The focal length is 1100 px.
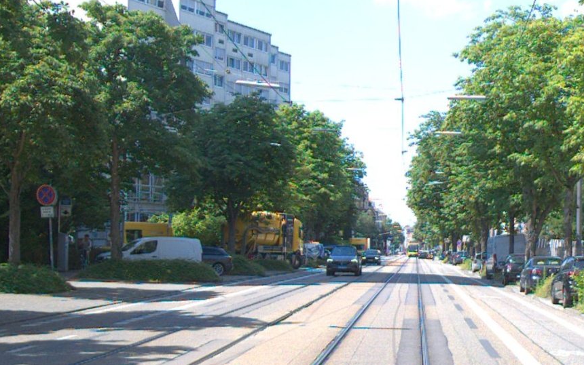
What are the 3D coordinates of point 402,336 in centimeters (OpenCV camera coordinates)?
(194, 260, 1929)

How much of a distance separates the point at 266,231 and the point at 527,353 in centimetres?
5988

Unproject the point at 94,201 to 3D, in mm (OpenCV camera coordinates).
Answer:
(-9201, 913, 53478)

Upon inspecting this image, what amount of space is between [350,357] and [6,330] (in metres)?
8.65

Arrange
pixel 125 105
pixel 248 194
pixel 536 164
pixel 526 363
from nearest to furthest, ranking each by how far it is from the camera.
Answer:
pixel 526 363 → pixel 536 164 → pixel 125 105 → pixel 248 194

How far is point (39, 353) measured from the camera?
16312 mm

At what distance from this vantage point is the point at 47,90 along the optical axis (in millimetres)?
31855

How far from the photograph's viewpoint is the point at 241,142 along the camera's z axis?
70.0 metres

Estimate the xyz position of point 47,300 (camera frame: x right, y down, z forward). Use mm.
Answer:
(-6689, 3125, 31470)

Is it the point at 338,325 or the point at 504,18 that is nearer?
the point at 338,325

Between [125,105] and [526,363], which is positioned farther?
[125,105]

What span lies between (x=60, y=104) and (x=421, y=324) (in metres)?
13.5

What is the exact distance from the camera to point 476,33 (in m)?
48.6

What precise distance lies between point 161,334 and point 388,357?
5.40m

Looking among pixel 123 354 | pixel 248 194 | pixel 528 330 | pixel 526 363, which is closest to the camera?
pixel 526 363

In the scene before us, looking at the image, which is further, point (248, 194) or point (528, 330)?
point (248, 194)

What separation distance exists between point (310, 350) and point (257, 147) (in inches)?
2123

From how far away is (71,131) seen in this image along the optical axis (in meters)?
34.4

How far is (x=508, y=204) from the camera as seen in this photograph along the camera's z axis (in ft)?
184

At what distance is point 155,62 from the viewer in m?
46.1

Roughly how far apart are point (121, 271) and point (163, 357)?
99.5 ft

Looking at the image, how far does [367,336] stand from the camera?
19.5m

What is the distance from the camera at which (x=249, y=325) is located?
71.8 ft
